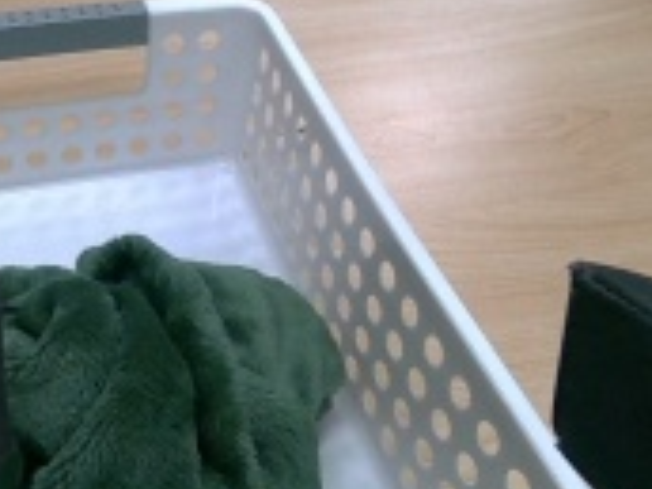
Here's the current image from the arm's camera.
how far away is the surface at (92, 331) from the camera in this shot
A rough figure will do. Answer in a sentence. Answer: From the viewpoint of this photo, the surface at (92, 331) is 6 inches away.
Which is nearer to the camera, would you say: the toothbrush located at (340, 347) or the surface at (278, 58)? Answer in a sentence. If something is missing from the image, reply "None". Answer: None
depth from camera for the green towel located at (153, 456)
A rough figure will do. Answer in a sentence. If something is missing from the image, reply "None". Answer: The green towel located at (153, 456) sits 6 inches from the camera.
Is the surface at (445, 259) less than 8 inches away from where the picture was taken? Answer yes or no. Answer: no
